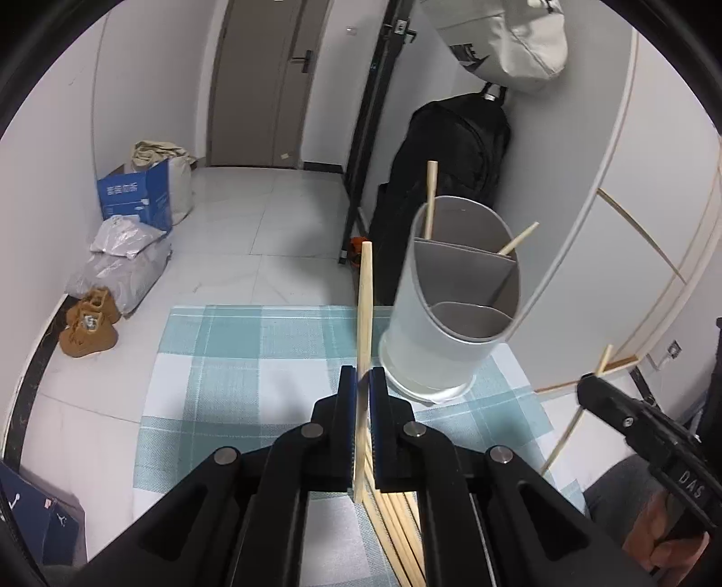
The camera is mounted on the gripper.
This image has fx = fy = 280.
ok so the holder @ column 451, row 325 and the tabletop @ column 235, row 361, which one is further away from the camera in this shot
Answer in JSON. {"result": "tabletop"}
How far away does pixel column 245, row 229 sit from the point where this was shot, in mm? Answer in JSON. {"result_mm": 1238}
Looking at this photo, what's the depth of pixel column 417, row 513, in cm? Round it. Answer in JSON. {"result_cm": 18}
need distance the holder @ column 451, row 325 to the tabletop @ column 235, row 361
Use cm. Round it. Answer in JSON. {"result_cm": 21}
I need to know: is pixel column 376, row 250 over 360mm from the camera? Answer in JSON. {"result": true}
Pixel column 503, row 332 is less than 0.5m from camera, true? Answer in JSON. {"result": true}
